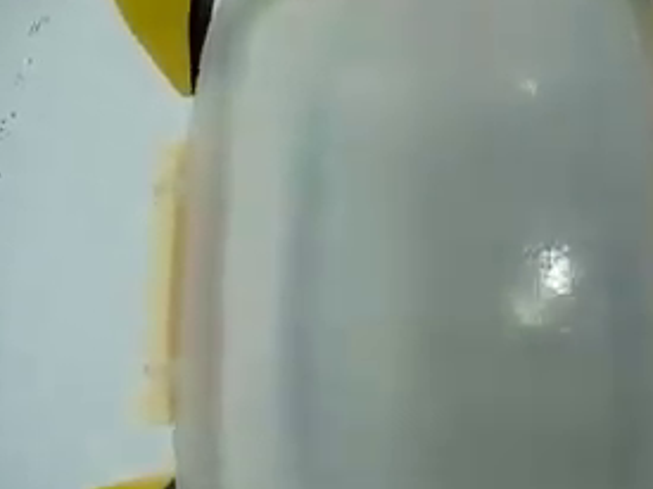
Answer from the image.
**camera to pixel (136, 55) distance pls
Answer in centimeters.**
Maybe 24.9 centimeters.

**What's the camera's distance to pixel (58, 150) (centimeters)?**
I'd say 26.1 centimeters.

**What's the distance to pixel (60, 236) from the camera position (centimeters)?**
Somewhere near 24.2 centimeters.

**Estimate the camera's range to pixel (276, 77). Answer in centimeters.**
The camera is 14.7 centimeters from pixel (276, 77).

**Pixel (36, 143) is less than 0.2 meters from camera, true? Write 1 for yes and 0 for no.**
0

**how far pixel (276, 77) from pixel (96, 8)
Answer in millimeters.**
The distance is about 227 millimeters.

